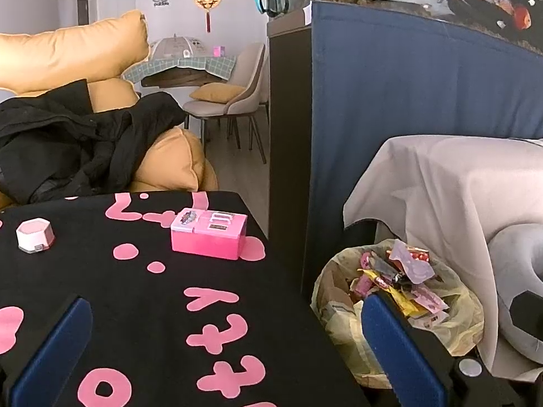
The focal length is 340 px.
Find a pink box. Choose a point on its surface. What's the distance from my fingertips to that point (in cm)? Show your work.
Where the fingertips would meet: at (224, 295), depth ≈ 13.1 cm
Pink box: at (209, 232), depth ≈ 50.6 cm
Forward = object depth − fingertip depth = 50.6 − 13.1 = 37.5 cm
Right of the fingertips ≈ -2.2 cm
Down from the fingertips ≈ 0.4 cm
Distance = √(forward² + right² + down²) = √(37.5² + (-2.2)² + 0.4²) = 37.6 cm
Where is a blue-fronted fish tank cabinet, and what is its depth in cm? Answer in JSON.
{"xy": [414, 78], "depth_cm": 60.3}
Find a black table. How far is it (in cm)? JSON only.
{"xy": [140, 296], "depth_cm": 43.5}
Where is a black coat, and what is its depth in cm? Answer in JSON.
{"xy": [62, 151], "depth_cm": 78.2}
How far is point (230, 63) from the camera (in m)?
2.523
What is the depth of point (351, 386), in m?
0.305
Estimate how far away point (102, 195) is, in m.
0.699
